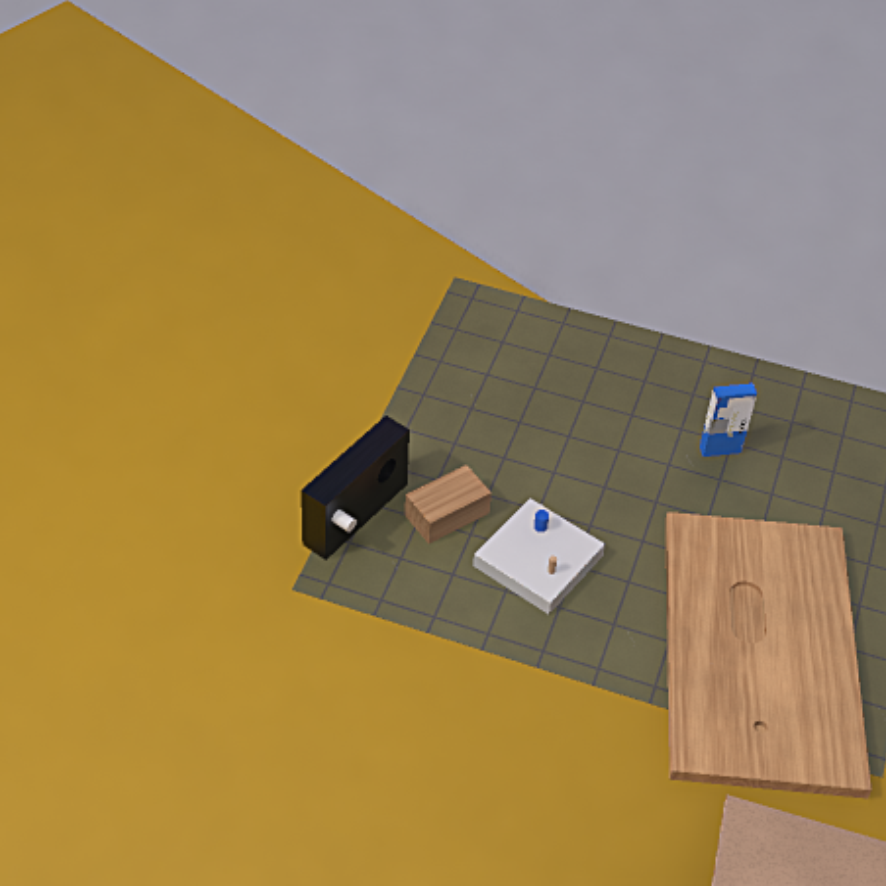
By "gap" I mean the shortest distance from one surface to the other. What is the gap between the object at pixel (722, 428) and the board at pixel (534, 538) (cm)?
about 11.5 cm
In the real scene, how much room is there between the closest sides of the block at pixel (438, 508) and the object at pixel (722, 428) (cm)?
about 15.8 cm
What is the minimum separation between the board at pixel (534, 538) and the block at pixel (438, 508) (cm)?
about 1.8 cm
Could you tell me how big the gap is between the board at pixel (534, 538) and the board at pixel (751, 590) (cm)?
about 4.1 cm
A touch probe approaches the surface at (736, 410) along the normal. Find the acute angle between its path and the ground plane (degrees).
about 0 deg
